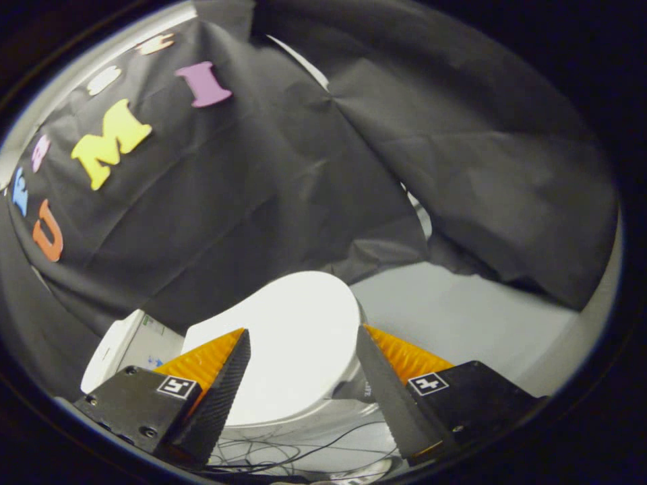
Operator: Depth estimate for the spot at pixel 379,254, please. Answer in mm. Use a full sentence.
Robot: Along the camera's viewing axis, the spot at pixel 379,254 is 1011 millimeters out.
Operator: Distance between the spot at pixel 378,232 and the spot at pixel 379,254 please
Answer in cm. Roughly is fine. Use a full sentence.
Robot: The straight-line distance between the spot at pixel 378,232 and the spot at pixel 379,254 is 12 centimeters.
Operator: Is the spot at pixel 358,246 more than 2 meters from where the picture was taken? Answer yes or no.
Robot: no
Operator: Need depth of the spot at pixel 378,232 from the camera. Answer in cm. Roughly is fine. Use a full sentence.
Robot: The spot at pixel 378,232 lies at roughly 99 centimeters from the camera.
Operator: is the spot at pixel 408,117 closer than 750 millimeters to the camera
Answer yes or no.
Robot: yes
